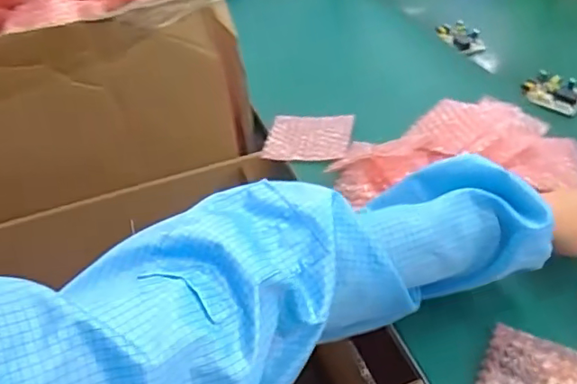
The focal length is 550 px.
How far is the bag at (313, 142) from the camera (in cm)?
75.1
